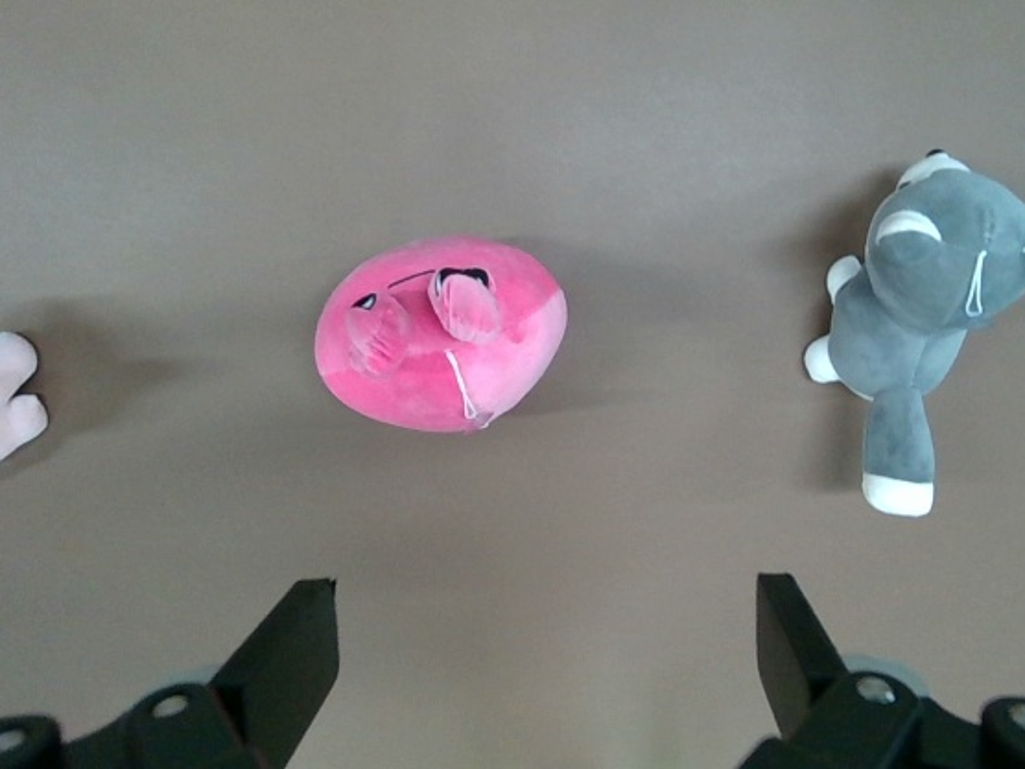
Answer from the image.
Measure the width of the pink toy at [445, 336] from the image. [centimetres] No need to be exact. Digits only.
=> 18
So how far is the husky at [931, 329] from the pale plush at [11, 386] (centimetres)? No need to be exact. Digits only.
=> 74
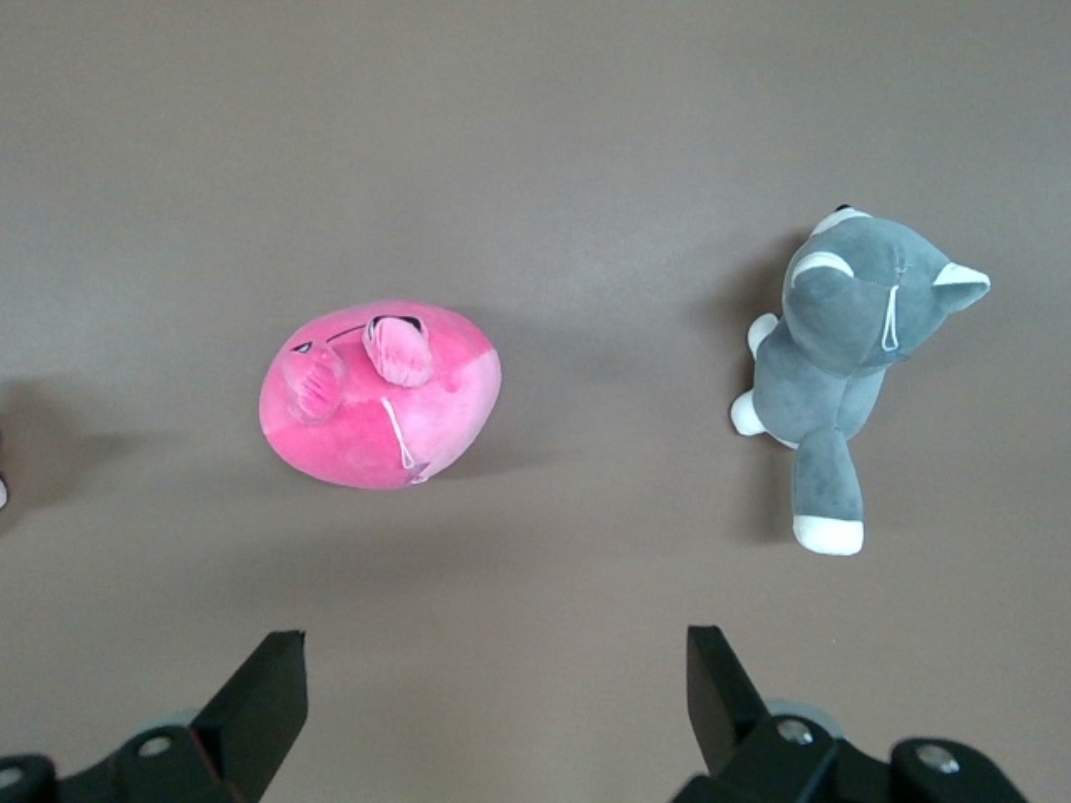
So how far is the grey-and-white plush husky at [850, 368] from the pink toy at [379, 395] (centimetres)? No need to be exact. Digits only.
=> 35
